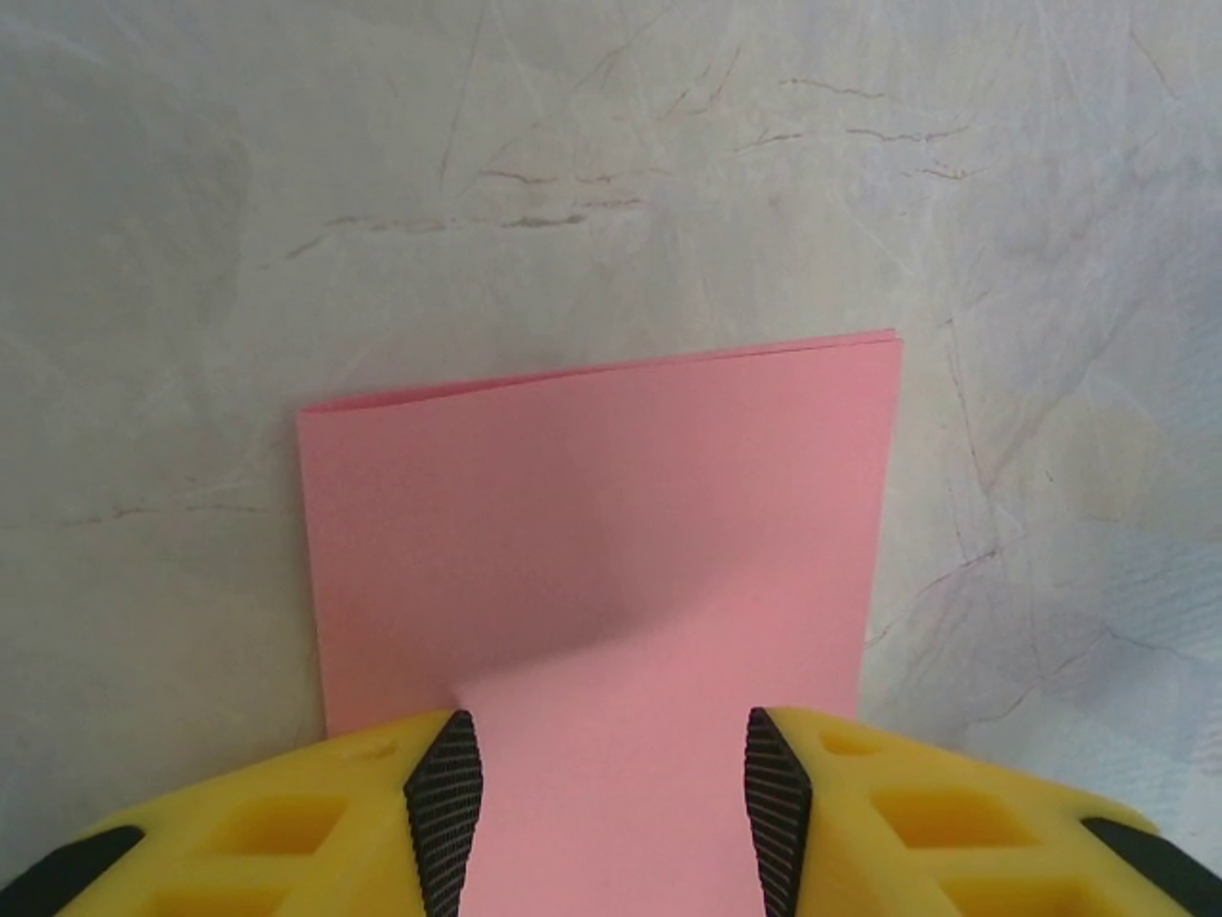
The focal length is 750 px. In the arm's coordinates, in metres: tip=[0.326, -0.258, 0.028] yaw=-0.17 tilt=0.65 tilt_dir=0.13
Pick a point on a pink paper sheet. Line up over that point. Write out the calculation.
Pink paper sheet: pixel (608, 558)
Where the gripper would land: (561, 706)
Error right in the picture ≈ 0.007 m
Error up in the picture ≈ 0.019 m
Picture right, in the arm's axes = (cos(yaw), sin(yaw)) = (cos(-0.17), sin(-0.17)) = (0.986, -0.169)
Picture up, in the arm's axes = (-sin(yaw), cos(yaw)) = (0.169, 0.986)
Move = error right × picture right + error up × picture up = 0.007 × (0.986, -0.169) + 0.019 × (0.169, 0.986) = (0.010, 0.018) m
Target = tip + move = (0.326, -0.258) + (0.010, 0.018) = (0.336, -0.240) m
Length of the move = √(0.010² + 0.018²) = 0.021 m
Lined up already (within 0.02 m)? 0.021 ≥ 0.02, so no
